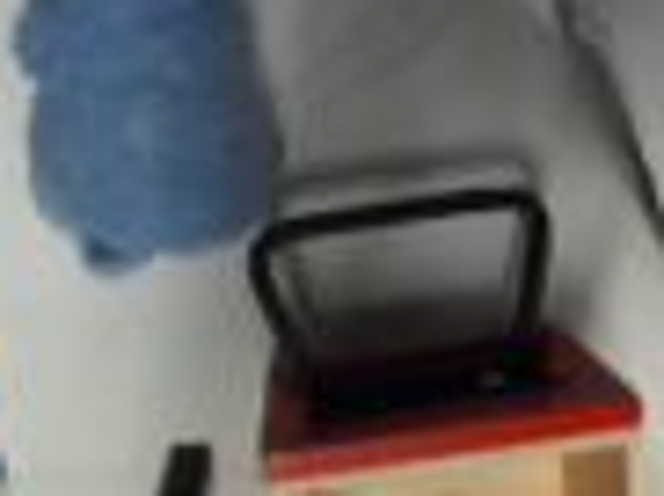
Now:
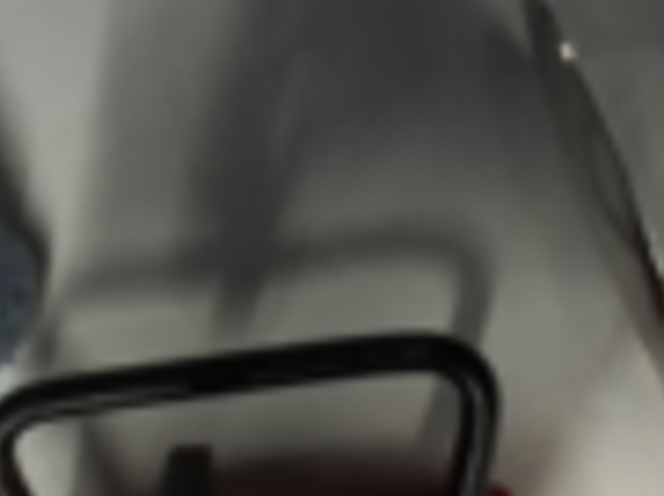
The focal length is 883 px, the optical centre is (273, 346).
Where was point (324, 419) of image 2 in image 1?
[442, 273]
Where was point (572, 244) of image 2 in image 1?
[592, 150]
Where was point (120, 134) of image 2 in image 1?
[327, 88]
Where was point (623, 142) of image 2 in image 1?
[617, 85]
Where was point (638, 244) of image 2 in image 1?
[630, 143]
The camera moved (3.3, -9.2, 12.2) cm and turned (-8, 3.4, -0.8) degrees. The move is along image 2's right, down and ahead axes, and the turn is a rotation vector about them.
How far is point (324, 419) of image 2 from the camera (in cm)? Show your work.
Same point in image 1: (442, 273)
Lens distortion: small
Corrected for the turn = (442, 273) rotated by (8, -3.4, 0.8) degrees = (393, 150)
Parallax in y = 150 − 419 = -269 px
Pixels from centre = 150 − 346 = -196 px
Depth = (focal length × move down − pixels from centre × move ahead) ÷ parallax = (883 × (-9.2) − (-196) × 12.2) ÷ (-269) = (-8123.6 − (-2391.2)) ÷ (-269) = -5732.4 ÷ (-269) = 21.3 cm
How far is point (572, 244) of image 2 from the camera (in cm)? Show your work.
Same point in image 1: (592, 150)
Lens distortion: small
Corrected for the turn = (592, 150) rotated by (8, -3.4, 0.8) degrees = (549, 25)
Parallax in y = 25 − 244 = -219 px
Pixels from centre = 25 − 346 = -321 px
Depth = (focal length × move down − pixels from centre × move ahead) ÷ parallax = (883 × (-9.2) − (-321) × 12.2) ÷ (-219) = (-8123.6 − (-3916.2)) ÷ (-219) = -4207.4 ÷ (-219) = 19.2 cm
